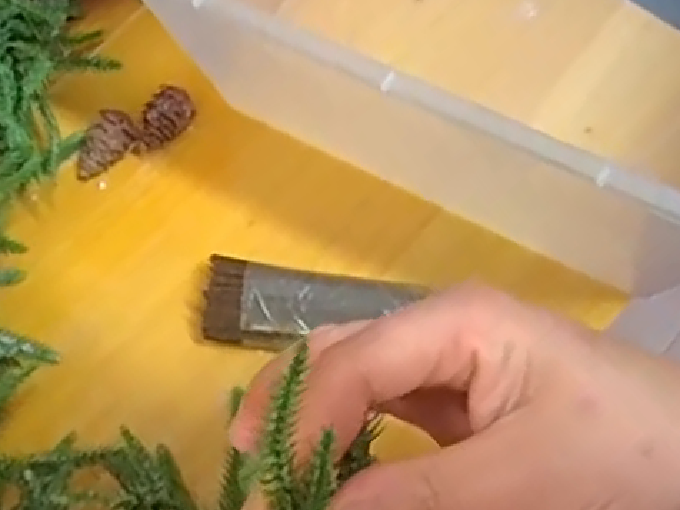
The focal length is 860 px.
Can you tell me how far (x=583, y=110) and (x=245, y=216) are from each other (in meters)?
0.180

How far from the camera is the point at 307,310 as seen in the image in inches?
14.83

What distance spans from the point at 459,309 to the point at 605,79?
26.8 cm

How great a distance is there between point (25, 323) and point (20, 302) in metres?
0.011

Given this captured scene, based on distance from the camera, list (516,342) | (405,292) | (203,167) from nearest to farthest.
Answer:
1. (516,342)
2. (405,292)
3. (203,167)

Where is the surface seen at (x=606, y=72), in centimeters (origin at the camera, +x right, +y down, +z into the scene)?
(13.7, -9.4, 43.6)

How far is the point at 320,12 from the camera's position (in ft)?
1.516

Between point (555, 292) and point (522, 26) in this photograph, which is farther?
point (522, 26)

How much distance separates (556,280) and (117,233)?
0.214m

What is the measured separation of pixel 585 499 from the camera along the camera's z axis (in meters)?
0.199

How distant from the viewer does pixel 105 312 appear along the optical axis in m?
0.416

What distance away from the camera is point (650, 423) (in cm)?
20.1

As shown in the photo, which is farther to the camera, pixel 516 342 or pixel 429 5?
pixel 429 5

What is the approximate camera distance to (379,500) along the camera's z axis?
0.643 feet

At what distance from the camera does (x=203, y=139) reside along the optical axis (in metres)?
0.440

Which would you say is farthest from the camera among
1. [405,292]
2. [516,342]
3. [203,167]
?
[203,167]

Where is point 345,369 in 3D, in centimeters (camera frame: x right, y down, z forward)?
(0.1, 2.6, 19.9)

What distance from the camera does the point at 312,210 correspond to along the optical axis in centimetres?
42.2

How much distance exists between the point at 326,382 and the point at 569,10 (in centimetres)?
32.3

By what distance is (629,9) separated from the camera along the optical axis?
1.461 feet

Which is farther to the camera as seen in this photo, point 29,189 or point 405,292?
point 29,189

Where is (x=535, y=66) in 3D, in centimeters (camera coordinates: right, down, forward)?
(10.2, -9.9, 44.5)

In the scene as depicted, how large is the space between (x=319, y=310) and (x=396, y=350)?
17.2cm
